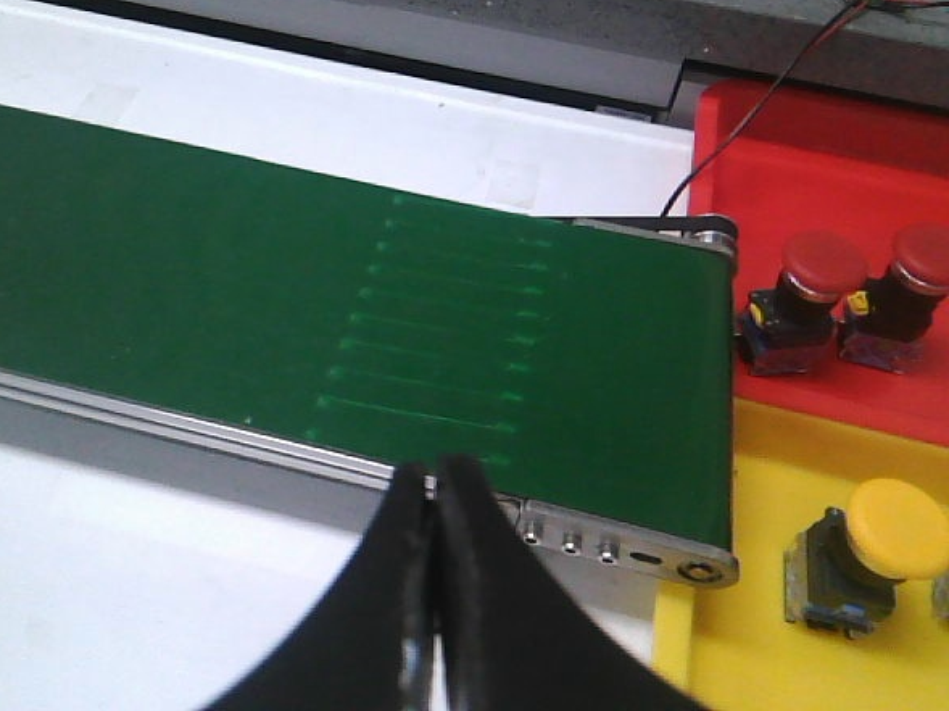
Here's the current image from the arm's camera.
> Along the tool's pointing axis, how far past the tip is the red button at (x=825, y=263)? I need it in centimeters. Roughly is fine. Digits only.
25
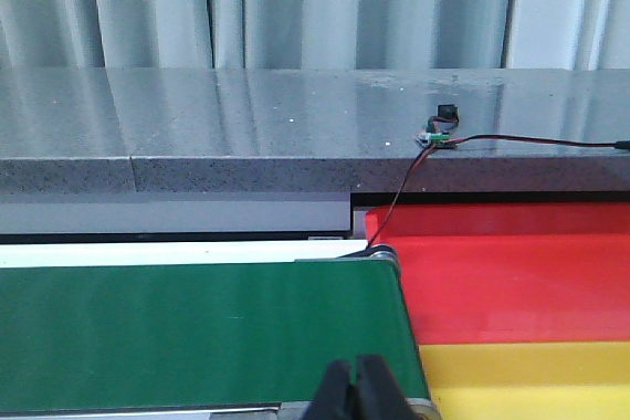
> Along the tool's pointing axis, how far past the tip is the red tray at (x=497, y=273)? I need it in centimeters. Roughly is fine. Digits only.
40
